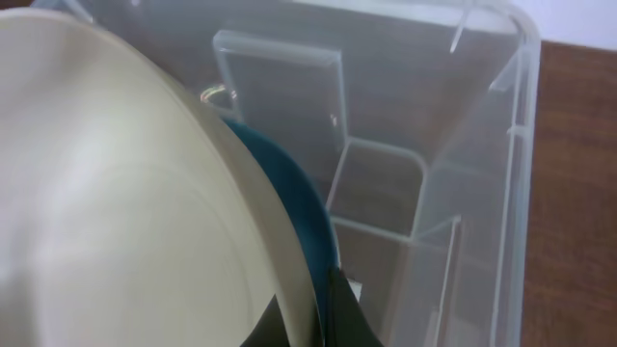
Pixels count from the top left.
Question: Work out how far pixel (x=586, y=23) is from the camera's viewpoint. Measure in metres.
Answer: 0.278 m.

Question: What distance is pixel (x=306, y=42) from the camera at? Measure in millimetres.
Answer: 194 mm.

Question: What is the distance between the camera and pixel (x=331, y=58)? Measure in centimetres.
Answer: 19.8 cm.

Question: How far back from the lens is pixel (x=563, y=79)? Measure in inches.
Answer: 11.3 in.

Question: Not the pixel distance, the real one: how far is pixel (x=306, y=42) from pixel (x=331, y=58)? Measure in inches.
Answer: 0.7 in.

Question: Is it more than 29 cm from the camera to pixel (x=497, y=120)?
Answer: No.

